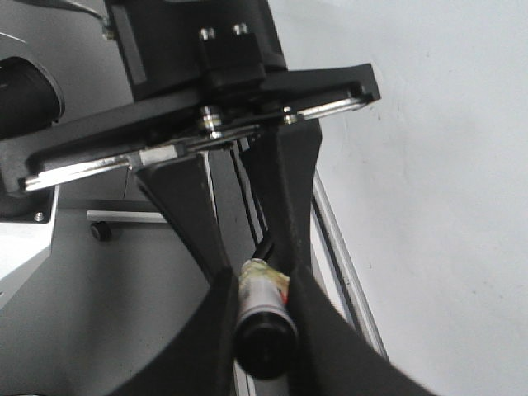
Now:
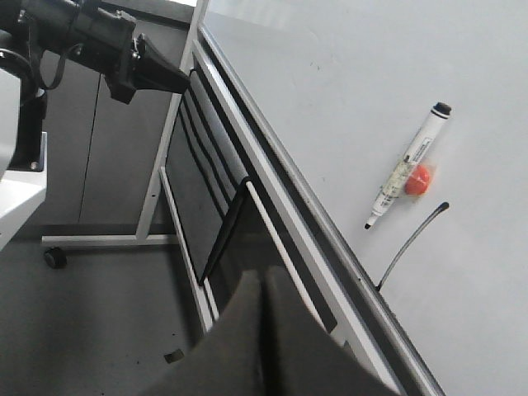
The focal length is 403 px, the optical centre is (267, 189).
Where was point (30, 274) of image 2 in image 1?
[77, 246]
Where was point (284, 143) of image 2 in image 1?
[328, 194]
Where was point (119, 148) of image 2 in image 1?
hidden
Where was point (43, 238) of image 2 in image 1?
[88, 212]
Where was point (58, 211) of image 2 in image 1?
[103, 188]
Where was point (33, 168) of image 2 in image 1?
[38, 220]
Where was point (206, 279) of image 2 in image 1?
hidden
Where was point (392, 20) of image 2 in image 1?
[492, 96]
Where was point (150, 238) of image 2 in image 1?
hidden
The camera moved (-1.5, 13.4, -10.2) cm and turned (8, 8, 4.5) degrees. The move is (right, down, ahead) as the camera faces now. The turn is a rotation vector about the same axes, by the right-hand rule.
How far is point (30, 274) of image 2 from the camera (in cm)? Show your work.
In image 1: (77, 246)
Lens distortion: small
Without the rotation = (77, 246) rotated by (-8, -8, -4.5) degrees = (3, 331)
Shift in y = 331 - 274 = 57 px
Pixels from centre = 331 - 189 = 142 px
Depth = (focal length * move down - pixels from centre * move ahead) / shift = (403 * 13.4 - 142 * (-10.2)) / 57 = (5400.2 - (-1448.4)) / 57 = 6848.6 / 57 = 120.2 cm
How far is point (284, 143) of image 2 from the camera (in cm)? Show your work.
In image 1: (328, 194)
Lens distortion: small
Without the rotation = (328, 194) rotated by (-8, -8, -4.5) degrees = (274, 248)
Shift in y = 248 - 143 = 105 px
Pixels from centre = 248 - 189 = 59 px
Depth = (focal length * move down - pixels from centre * move ahead) / shift = (403 * 13.4 - 59 * (-10.2)) / 105 = (5400.2 - (-601.8)) / 105 = 6002 / 105 = 57.2 cm
